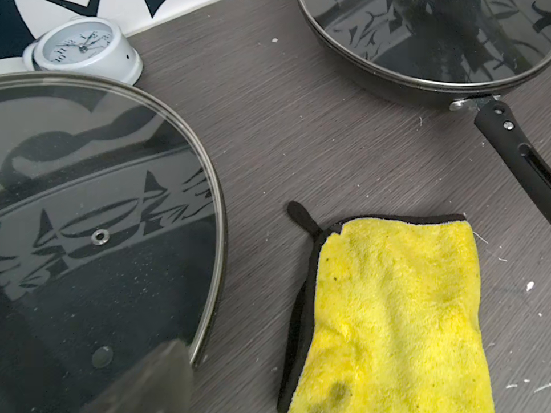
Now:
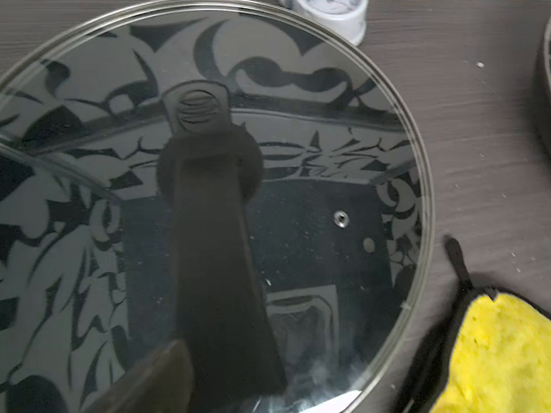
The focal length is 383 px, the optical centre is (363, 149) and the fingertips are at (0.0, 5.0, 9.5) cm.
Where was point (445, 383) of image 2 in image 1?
[312, 334]
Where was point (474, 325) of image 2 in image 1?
[329, 265]
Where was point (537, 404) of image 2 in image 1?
[403, 298]
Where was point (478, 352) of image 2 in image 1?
[341, 287]
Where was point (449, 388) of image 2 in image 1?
[319, 336]
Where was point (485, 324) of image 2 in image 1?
[340, 258]
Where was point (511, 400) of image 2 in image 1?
[386, 310]
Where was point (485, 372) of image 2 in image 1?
[355, 300]
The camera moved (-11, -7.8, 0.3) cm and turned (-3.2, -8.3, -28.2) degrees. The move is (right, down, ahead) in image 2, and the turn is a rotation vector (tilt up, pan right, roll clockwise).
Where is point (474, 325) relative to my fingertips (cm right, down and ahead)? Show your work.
Same point in image 1: (329, 265)
Lens distortion: small
With the camera's turn undone = (329, 265) rotated by (3.2, 8.3, 28.2) degrees = (338, 226)
Disparity in x = 338 − 474 = -136 px
Pixels from centre = 338 − 363 = -25 px
Depth = (focal length × move right − pixels from centre × move ahead) ÷ disparity = (383 × (-11) − (-25) × 0.3) ÷ (-136) = (-4213 − (-7.5)) ÷ (-136) = -4205.5 ÷ (-136) = 30.9 cm
Right of the camera ≈ 9.0 cm
Down from the camera ≈ 13.3 cm
Offset = (right, down, depth) − fingertips = (9.0, 13.3, 30.9) − (0.0, 5.0, 9.5) = (9.0, 8.3, 21.4) cm
Between the fingers? no
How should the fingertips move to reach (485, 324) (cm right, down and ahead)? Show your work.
Same point in image 1: (340, 258)
Lens distortion: small
With the camera's turn undone = (340, 258) rotated by (3.2, 8.3, 28.2) degrees = (351, 225)
Disparity in x = 351 − 485 = -134 px
Pixels from centre = 351 − 363 = -12 px
Depth = (focal length × move right − pixels from centre × move ahead) ÷ disparity = (383 × (-11) − (-12) × 0.3) ÷ (-134) = (-4213 − (-3.6)) ÷ (-134) = -4209.4 ÷ (-134) = 31.4 cm
Right of the camera ≈ 10.0 cm
Down from the camera ≈ 13.4 cm
Offset = (right, down, depth) − fingertips = (10.0, 13.4, 31.4) − (0.0, 5.0, 9.5) = (10.0, 8.4, 21.9) cm
Between the fingers? no
